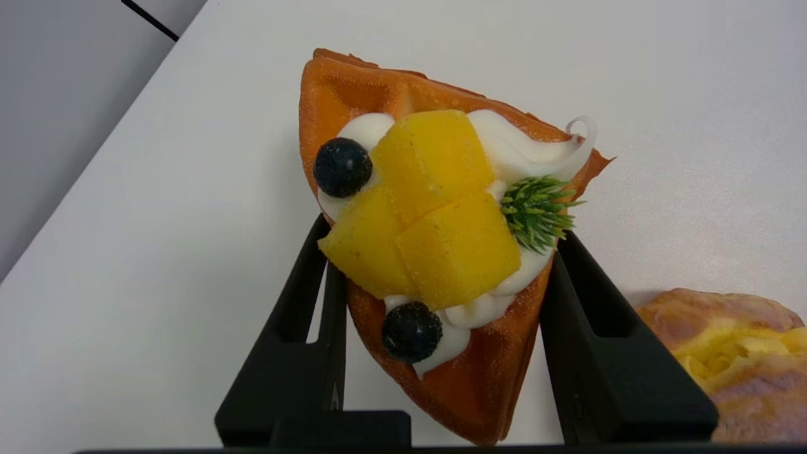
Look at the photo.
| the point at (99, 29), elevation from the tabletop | 0.03 m. |
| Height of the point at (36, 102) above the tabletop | 0.03 m. |
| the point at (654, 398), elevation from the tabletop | 0.10 m. |
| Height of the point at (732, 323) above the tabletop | 0.04 m. |
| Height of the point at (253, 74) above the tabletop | 0.00 m. |
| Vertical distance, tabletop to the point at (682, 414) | 0.10 m. |
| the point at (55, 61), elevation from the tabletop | 0.04 m. |
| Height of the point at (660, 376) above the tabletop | 0.09 m. |
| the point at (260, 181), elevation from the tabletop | 0.00 m. |
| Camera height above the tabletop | 0.17 m. |
